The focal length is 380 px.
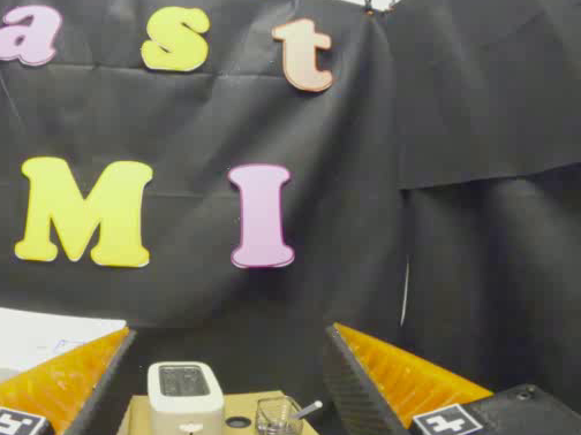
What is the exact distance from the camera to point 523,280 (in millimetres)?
703

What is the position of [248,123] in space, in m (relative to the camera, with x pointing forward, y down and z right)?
(0.995, -0.295, -0.112)

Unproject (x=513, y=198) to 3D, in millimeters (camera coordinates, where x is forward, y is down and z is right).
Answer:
(748, -36, 521)

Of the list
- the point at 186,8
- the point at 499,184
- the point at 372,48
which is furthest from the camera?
the point at 372,48

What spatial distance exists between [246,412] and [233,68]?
1068 mm

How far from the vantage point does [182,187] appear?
938 mm

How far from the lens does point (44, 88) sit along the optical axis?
0.80m

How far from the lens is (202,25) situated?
3.212 feet

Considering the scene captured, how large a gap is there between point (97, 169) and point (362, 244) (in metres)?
0.77

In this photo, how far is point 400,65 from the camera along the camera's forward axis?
3.658ft

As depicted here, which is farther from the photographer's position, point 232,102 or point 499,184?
point 232,102

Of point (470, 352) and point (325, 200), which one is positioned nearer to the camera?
point (470, 352)

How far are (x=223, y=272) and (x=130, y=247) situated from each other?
0.817 ft

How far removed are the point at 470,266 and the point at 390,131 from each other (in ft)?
1.76

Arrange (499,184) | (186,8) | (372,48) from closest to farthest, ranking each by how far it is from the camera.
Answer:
1. (499,184)
2. (186,8)
3. (372,48)

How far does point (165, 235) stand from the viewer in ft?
3.00

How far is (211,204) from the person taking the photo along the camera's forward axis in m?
0.96

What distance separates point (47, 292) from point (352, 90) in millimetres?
1106

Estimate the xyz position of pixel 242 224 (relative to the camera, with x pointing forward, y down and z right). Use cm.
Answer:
(97.0, 2.3, -12.5)

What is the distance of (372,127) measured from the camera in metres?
1.11

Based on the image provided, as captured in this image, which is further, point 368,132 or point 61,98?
point 368,132

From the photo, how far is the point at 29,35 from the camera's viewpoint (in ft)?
2.47

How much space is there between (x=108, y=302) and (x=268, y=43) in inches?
38.72
